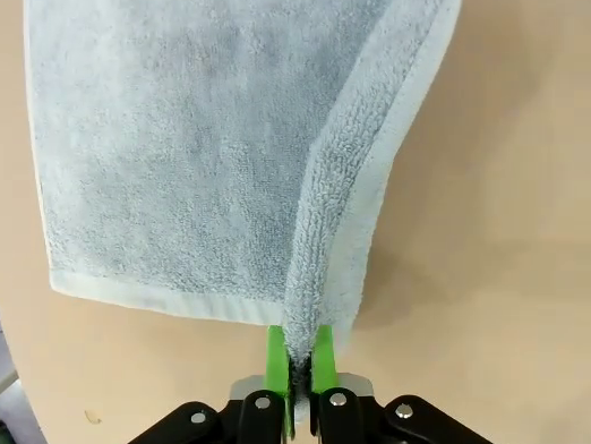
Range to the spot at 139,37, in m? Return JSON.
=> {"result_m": 0.210}
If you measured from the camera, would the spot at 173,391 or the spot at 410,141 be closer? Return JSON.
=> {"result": "spot at 410,141"}
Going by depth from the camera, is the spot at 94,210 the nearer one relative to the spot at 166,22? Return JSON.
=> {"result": false}
